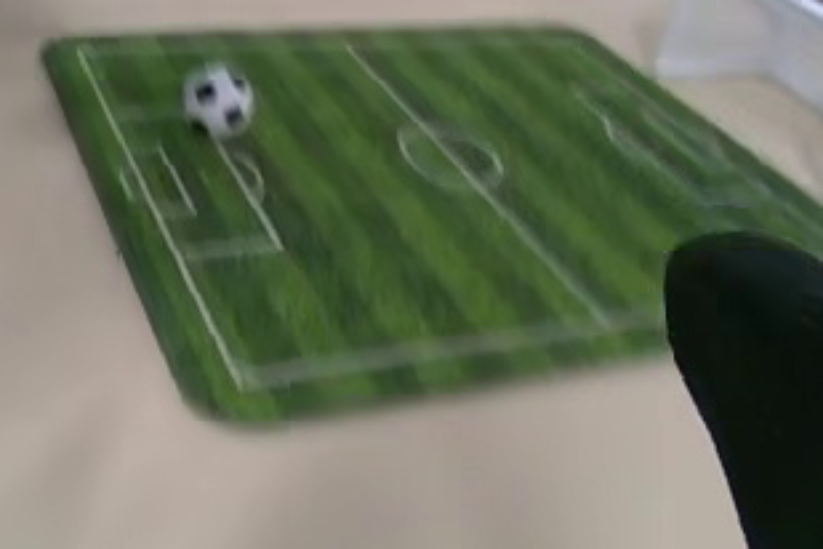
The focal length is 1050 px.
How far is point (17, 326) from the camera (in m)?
0.250
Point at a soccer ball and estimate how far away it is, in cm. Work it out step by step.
Location: (217, 94)
Opposite edges: (184, 84), (251, 117)
Apparent span = sqrt((251 - 184)^2 + (117 - 84)^2) = 75 px
Actual span ≈ 2.4 cm
Depth = focal length * actual span / apparent span = 1050 * 2.4 / 75 = 33.6 cm
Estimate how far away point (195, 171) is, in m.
0.319
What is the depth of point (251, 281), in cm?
27.6
